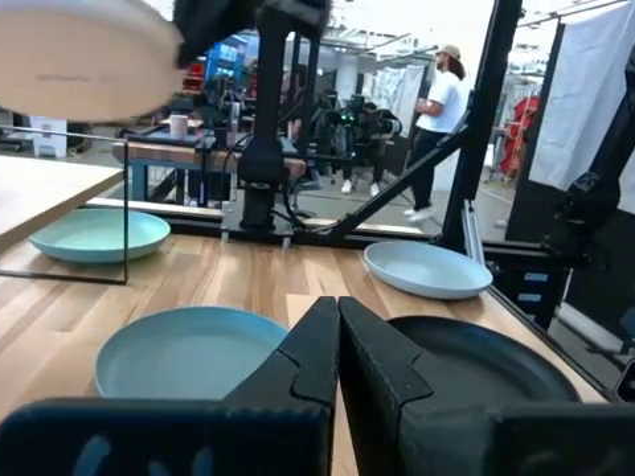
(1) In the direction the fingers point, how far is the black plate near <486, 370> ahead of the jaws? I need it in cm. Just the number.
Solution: 27.4
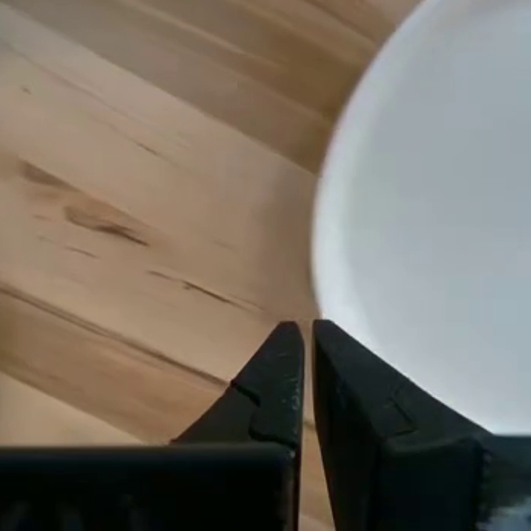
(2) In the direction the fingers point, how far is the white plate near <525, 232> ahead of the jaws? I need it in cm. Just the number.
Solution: 6.3
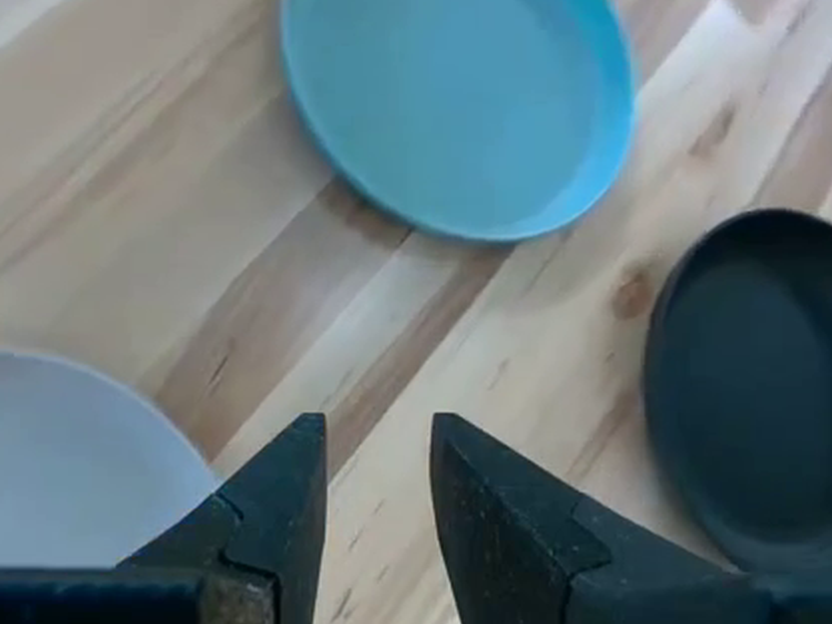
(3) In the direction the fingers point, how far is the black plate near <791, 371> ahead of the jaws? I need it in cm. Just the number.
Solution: 23.1
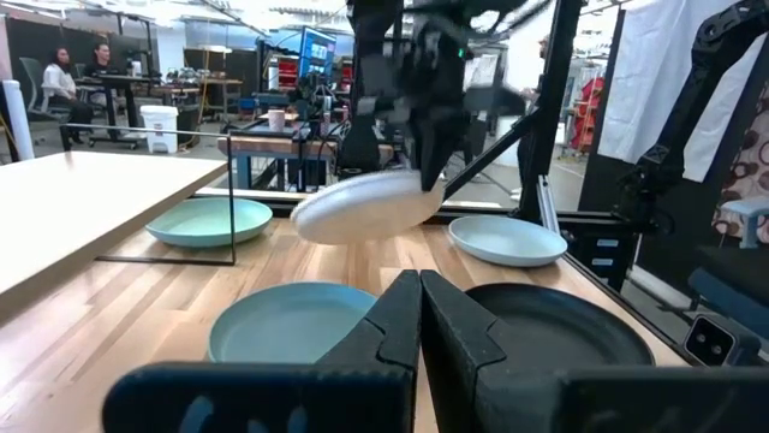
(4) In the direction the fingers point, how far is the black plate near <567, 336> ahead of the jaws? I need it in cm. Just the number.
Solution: 26.5
